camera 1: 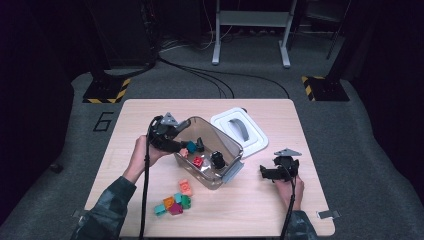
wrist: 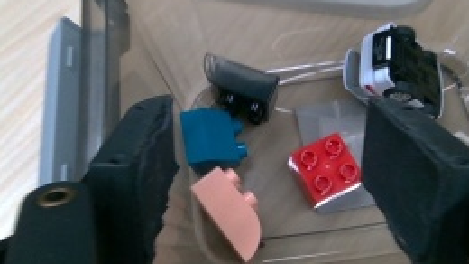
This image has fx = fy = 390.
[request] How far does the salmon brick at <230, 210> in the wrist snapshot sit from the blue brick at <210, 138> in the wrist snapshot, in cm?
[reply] 4.4
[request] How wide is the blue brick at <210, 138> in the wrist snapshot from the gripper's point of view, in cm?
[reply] 3.2
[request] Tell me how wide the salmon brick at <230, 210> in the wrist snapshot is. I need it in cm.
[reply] 2.3
